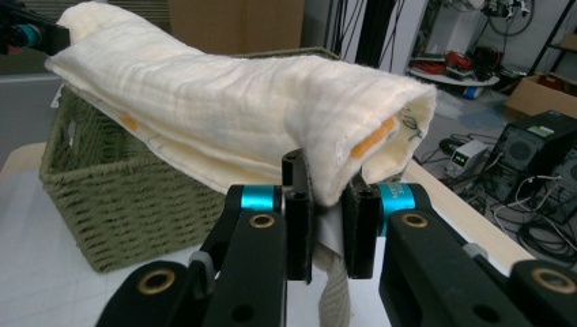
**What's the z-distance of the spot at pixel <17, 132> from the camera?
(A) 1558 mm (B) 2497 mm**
(A) 1558 mm

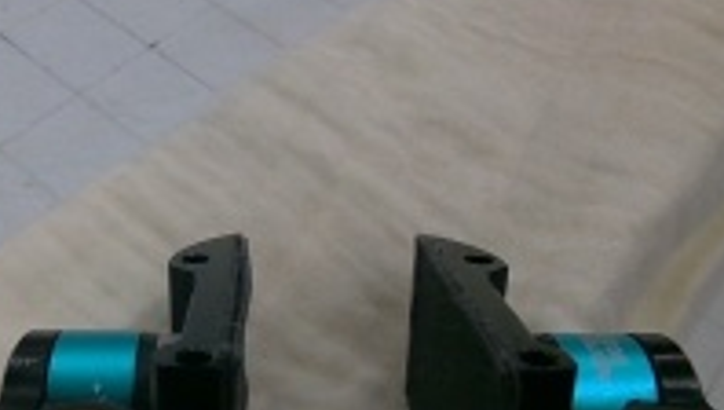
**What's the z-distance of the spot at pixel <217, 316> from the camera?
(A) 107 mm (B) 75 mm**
(B) 75 mm

